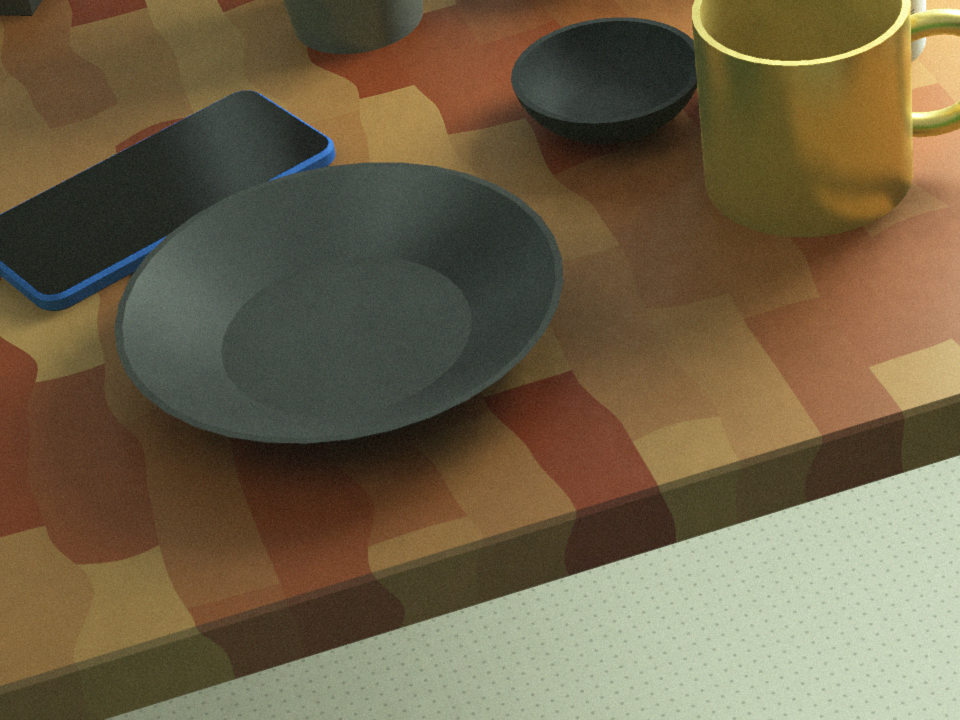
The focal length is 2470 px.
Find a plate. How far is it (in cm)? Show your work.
Location: (339, 302)
Edge pixels: (117, 348), (561, 257)
Span in the image = √((561 - 117)² + (348 - 257)²) = 453 px
Actual span ≈ 17.2 cm
Depth = focal length · actual span / span in the image = 2470 · 17.2 / 453 = 93.8 cm
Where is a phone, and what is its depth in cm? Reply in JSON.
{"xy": [149, 196], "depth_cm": 103.9}
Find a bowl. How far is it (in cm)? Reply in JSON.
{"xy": [606, 79], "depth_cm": 107.1}
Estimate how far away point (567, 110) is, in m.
1.058
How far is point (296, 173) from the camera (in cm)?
101.1
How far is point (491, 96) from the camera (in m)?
1.081
